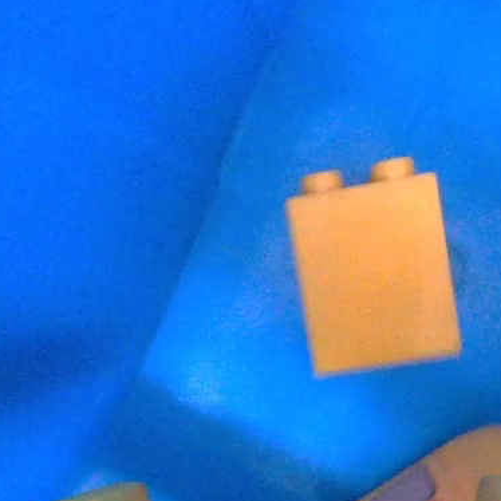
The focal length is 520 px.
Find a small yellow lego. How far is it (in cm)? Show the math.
Location: (370, 240)
Edge pixels: (360, 186), (388, 364)
Apparent size = sqrt((388 - 360)^2 + (364 - 186)^2) = 180 px
Physical size: about 3.8 cm
Distance = focal length * physical size / apparent size = 520 * 3.8 / 180 = 11.0 cm
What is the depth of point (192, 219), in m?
0.14
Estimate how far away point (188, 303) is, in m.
0.14
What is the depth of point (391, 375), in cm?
14.3
